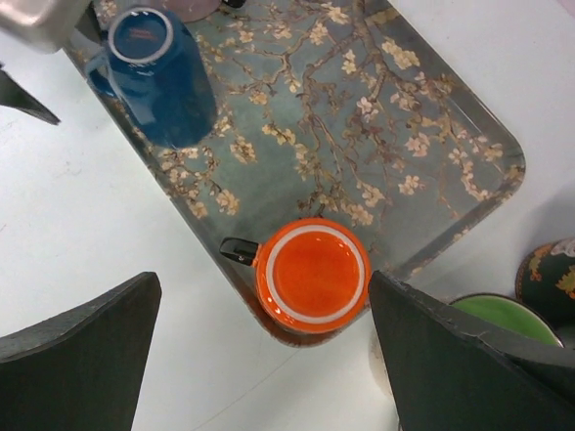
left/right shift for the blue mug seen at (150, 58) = left by 0.081 m
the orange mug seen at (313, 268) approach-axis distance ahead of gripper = 0.075 m
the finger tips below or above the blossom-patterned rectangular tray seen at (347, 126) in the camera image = below
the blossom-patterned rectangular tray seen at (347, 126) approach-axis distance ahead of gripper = 0.248 m
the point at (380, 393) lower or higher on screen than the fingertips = lower
